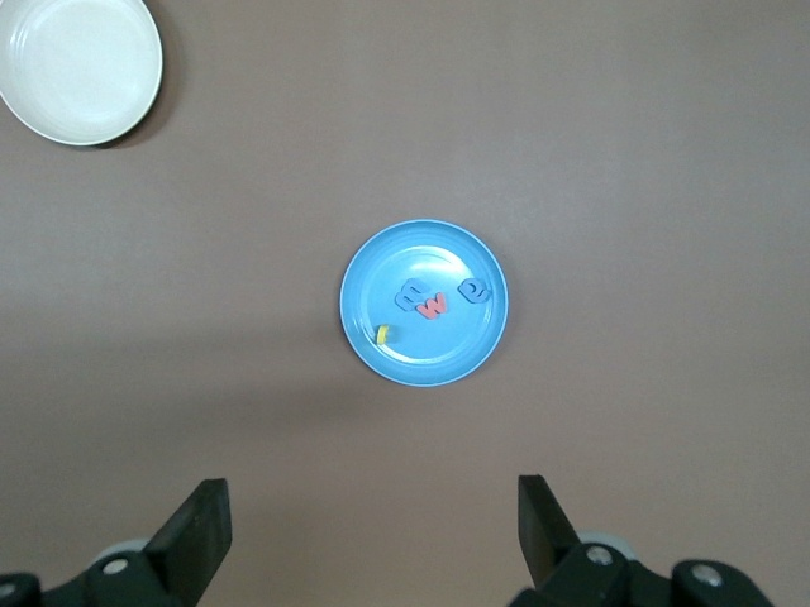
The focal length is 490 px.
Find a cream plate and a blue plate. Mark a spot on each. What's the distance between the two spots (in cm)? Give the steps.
Cream plate: at (80, 65), depth ≈ 57.7 cm
Blue plate: at (424, 361), depth ≈ 60.2 cm
Difference in the image plane ≈ 54.2 cm
Depth difference = 60.2 - 57.7 = 2.5 cm
Distance = √(difference in the image plane² + depth difference²) = √(54.2² + 2.5²) = 54.3 cm
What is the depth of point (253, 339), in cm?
60.8
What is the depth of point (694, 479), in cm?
61.5
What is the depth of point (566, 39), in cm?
57.0
